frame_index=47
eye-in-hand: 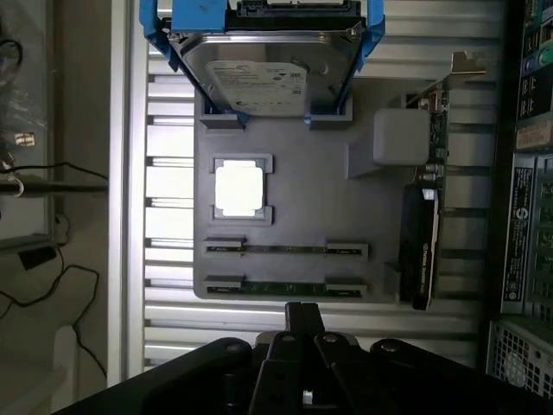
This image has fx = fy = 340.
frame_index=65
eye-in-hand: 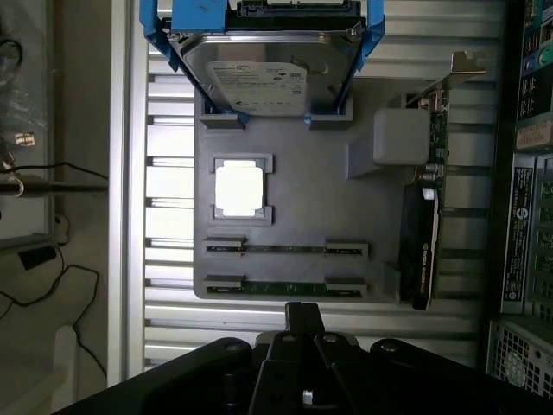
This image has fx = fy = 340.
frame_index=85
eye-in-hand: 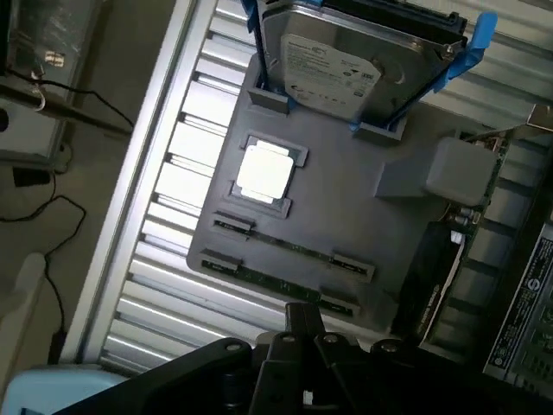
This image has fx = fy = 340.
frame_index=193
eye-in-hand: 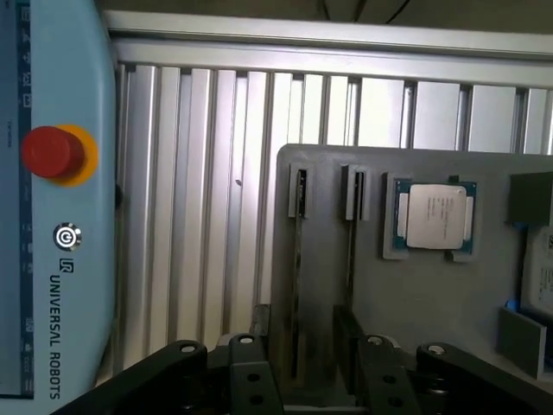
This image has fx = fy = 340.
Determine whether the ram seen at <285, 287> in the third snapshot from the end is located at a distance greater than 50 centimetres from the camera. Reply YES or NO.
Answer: NO
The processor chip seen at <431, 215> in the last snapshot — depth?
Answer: Roughly 22.1 centimetres from the viewpoint.
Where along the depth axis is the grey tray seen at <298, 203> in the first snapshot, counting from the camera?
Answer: 31.5 centimetres, roughly.
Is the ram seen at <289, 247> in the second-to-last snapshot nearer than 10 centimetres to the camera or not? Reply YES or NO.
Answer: NO
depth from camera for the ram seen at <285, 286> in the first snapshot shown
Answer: The ram seen at <285, 286> in the first snapshot shown sits about 31.7 centimetres away.
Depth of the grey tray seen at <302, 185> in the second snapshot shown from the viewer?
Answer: Around 31.4 centimetres.
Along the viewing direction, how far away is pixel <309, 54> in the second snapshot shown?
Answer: It's about 18.3 centimetres away.
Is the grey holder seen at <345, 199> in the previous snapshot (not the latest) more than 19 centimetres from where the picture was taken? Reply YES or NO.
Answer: YES
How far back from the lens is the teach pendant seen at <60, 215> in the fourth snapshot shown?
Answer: Around 20.4 centimetres.
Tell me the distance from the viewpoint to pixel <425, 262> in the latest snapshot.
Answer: I'd say 23.6 centimetres.
